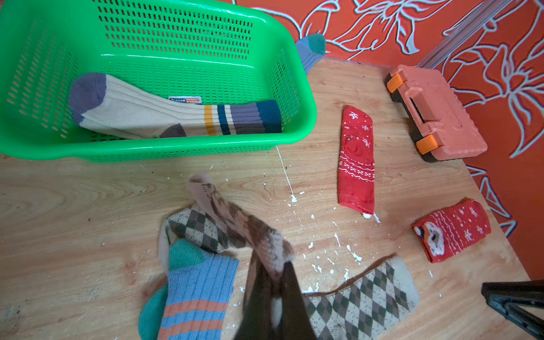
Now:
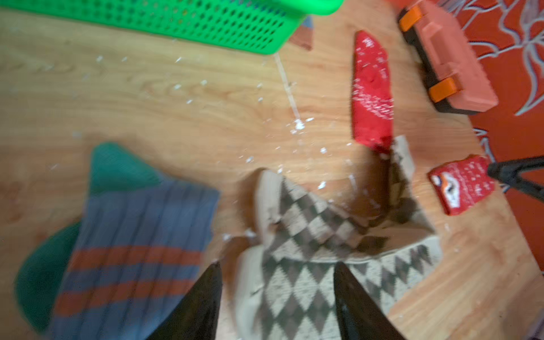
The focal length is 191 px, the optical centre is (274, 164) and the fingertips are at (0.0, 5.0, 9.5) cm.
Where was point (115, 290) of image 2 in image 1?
[182, 325]
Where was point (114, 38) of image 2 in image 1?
[175, 163]
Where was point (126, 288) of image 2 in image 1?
[187, 324]
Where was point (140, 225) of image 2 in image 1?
[195, 288]
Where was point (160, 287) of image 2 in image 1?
[204, 323]
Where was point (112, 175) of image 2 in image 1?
[179, 258]
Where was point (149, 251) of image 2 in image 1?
[199, 303]
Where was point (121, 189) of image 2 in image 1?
[185, 266]
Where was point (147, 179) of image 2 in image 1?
[198, 258]
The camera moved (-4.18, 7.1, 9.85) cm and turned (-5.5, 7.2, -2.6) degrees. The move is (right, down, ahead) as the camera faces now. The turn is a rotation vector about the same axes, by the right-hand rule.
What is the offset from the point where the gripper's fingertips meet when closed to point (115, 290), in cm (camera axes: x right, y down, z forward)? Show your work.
Same point in image 1: (182, 325)
Lens distortion: small
With the camera's turn undone = (182, 325) rotated by (5.5, -7.2, 2.6) degrees = (152, 301)
Parallax in x = 152 - 115 = 37 px
Pixels from centre = 152 - 274 = -122 px
Depth = (focal length * move right - pixels from centre * move ahead) / parallax = (191 * (-4.18) - (-122) * 9.85) / 37 = (-798.38 - (-1201.7)) / 37 = 403.32 / 37 = 10.9 cm
Right of the camera ~ -9.2 cm
Down from the camera ~ 6.8 cm
From the fingertips = (right, down, depth) - fingertips = (-9.2, 6.8, 10.9) - (0.0, 5.0, 9.5) = (-9.2, 1.8, 1.4) cm
Between the fingers? no
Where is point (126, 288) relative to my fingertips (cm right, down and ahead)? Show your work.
Same point in image 1: (187, 324)
Lens distortion: small
With the camera's turn undone = (187, 324) rotated by (5.5, -7.2, 2.6) degrees = (157, 300)
Parallax in x = 157 - 126 = 31 px
Pixels from centre = 157 - 274 = -117 px
Depth = (focal length * move right - pixels from centre * move ahead) / parallax = (191 * (-4.18) - (-117) * 9.85) / 31 = (-798.38 - (-1152.45)) / 31 = 354.07 / 31 = 11.4 cm
Right of the camera ~ -8.9 cm
Down from the camera ~ 6.9 cm
From the fingertips = (right, down, depth) - fingertips = (-8.9, 6.9, 11.4) - (0.0, 5.0, 9.5) = (-8.9, 1.9, 1.9) cm
Between the fingers? no
